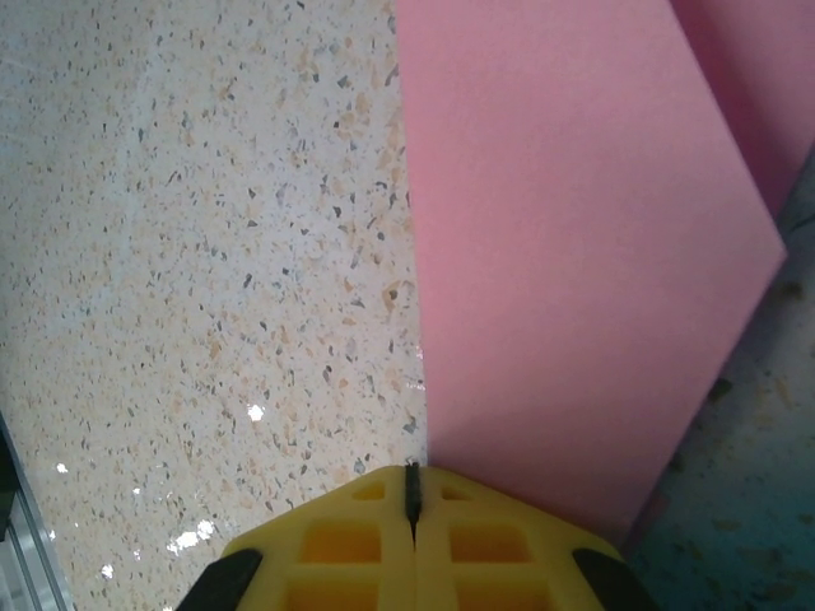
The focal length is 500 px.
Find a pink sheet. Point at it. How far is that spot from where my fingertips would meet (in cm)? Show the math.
Where the fingertips would meet: at (416, 495), depth ≈ 9.3 cm
Pink sheet: at (601, 251), depth ≈ 7.2 cm
Ahead = object depth − fingertip depth = 7.2 − 9.3 = -2.1 cm
Right of the fingertips ≈ 2.6 cm
Down from the fingertips ≈ -4.3 cm
Straight-line distance = √(ahead² + right² + down²) = √((-2.1)² + 2.6² + (-4.3)²) = 5.4 cm
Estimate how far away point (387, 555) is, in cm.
6.2
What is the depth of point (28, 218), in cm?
22.6
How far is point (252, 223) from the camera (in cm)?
12.5
